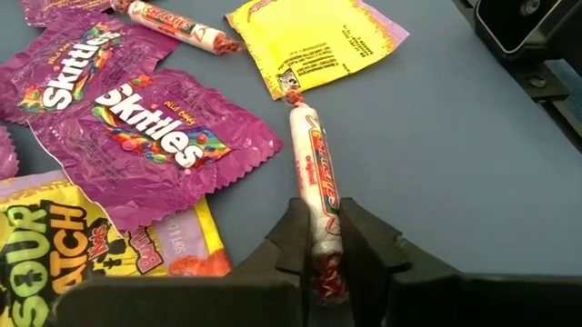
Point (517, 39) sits 142 millimeters from the camera.
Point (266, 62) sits 150 millimeters from the camera.
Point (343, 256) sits 89 millimeters from the camera.
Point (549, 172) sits 121 millimeters from the camera.
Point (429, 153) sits 125 millimeters from the camera.
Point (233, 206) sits 112 millimeters from the camera.
